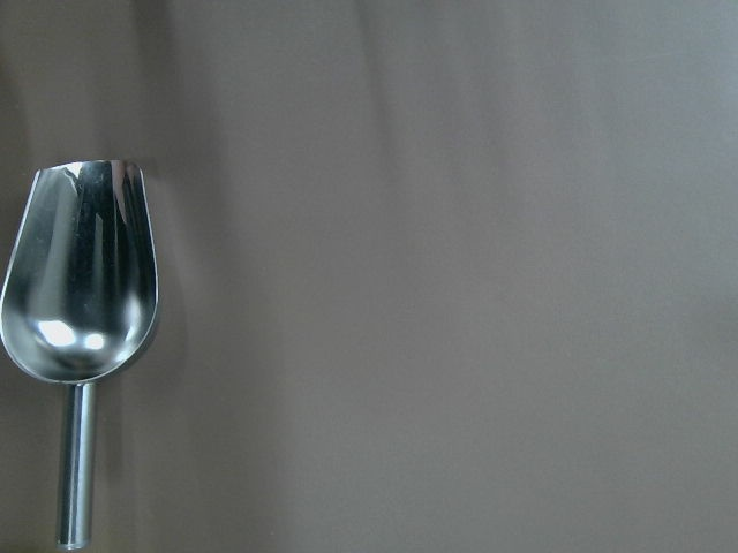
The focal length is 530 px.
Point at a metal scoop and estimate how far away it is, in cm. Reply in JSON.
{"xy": [80, 288], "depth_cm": 33.8}
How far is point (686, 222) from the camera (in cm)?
36.3
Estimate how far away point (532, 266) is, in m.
0.36
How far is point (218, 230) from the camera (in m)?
0.36
